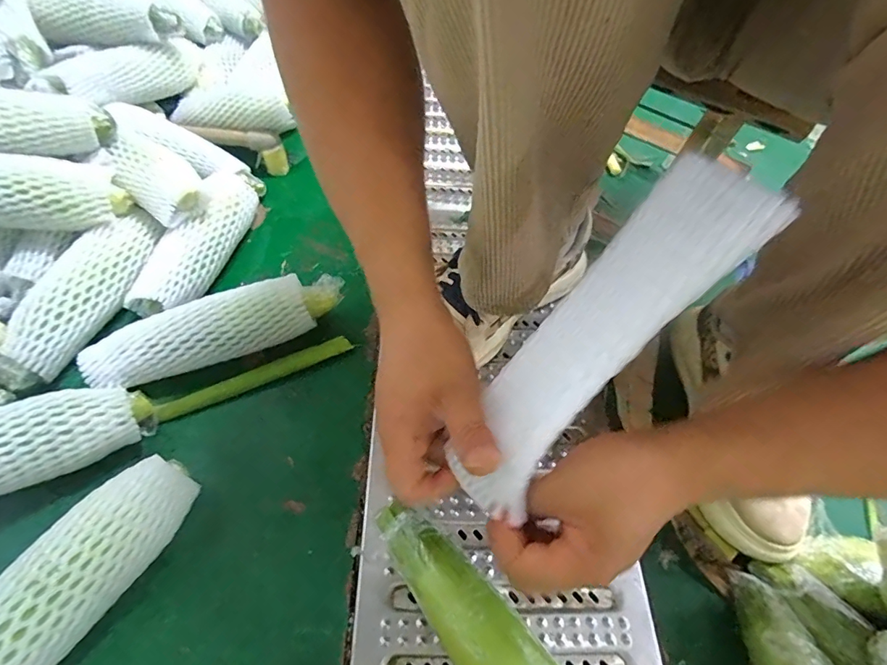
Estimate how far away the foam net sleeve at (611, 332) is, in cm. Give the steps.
Endpoints: (746, 175), (466, 490)
Real size: about 22.0 cm
Size in the image = sqrt((746 - 466)^2 + (490 - 175)^2) = 421 px
Focal length: about 450 px
Depth = focal length * real size / size in the image = 450 * 22.0 / 421 = 23.5 cm
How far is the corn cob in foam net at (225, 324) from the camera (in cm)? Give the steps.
Endpoints: (76, 362), (343, 284)
Real size: about 29.0 cm
Size in the image = sqrt((343 - 76)^2 + (362 - 284)^2) = 278 px
Depth = focal length * real size / size in the image = 450 * 29.0 / 278 = 46.9 cm
